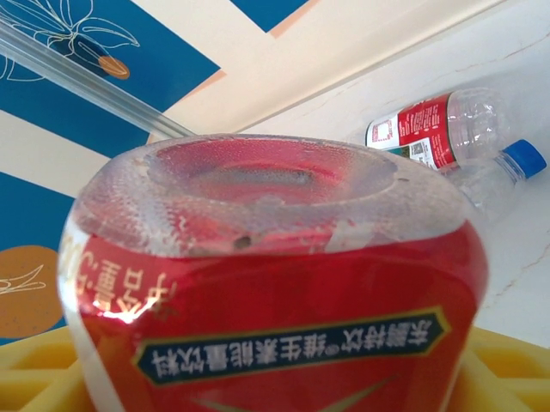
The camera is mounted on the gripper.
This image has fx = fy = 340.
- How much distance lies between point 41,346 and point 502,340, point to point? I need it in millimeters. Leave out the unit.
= 99
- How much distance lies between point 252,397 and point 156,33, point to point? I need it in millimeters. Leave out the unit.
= 615
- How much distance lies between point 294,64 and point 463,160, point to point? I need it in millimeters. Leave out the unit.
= 339
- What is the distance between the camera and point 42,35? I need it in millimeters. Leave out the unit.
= 611
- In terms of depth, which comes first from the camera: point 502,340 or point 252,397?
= point 252,397
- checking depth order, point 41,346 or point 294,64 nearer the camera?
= point 41,346
